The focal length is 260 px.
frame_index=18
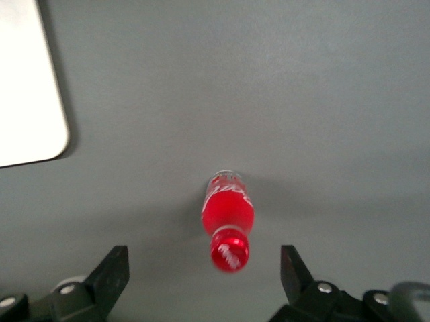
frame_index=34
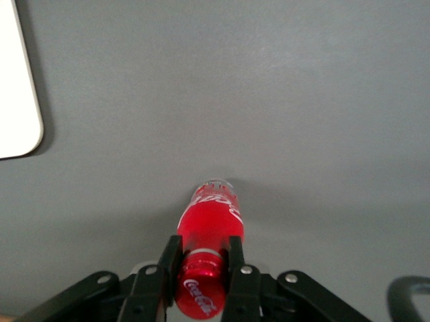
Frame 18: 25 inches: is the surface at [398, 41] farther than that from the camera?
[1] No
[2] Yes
[1]
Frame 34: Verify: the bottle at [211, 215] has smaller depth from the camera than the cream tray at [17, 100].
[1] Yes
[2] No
[1]
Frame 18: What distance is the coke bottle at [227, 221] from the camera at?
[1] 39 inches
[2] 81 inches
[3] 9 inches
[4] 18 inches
[3]
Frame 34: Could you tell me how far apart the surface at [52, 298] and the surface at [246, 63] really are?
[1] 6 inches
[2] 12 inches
[2]
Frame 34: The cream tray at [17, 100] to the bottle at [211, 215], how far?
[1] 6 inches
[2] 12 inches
[2]
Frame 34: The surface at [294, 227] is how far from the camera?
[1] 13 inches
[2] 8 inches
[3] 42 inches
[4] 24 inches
[1]
